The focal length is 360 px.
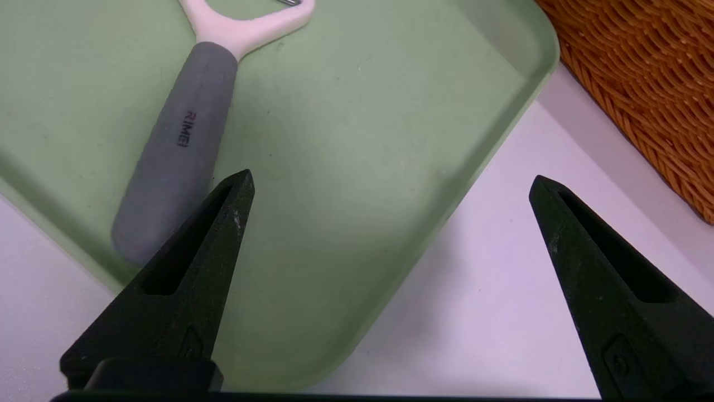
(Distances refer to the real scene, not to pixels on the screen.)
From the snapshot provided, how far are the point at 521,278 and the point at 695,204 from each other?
0.536 ft

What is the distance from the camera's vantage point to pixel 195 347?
0.072 m

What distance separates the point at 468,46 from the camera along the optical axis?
0.690ft

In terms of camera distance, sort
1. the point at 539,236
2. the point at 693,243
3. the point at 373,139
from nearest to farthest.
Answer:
the point at 373,139 → the point at 539,236 → the point at 693,243

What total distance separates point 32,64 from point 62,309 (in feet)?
0.286

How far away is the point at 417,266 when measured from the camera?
16.0 cm

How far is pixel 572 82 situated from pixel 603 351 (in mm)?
216

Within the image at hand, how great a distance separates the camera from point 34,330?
0.357 feet

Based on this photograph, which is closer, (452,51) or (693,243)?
(452,51)

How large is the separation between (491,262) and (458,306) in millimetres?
29

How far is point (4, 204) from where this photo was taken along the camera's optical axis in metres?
0.115

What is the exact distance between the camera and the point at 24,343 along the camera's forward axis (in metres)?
0.107

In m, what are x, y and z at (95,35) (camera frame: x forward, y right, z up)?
(0.138, -0.102, 0.065)

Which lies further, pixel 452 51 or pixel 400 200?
pixel 452 51

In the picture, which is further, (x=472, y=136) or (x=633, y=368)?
(x=472, y=136)

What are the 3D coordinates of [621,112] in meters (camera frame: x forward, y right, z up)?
(0.237, 0.173, 0.060)

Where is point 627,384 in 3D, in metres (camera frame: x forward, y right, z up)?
(0.072, 0.054, -0.036)

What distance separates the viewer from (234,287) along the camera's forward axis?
0.426 feet

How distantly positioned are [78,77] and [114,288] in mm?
79

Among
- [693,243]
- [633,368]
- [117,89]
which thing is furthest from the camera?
[693,243]

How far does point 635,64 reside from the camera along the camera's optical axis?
208 millimetres

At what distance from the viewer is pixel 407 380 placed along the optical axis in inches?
5.67

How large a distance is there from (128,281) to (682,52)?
270mm
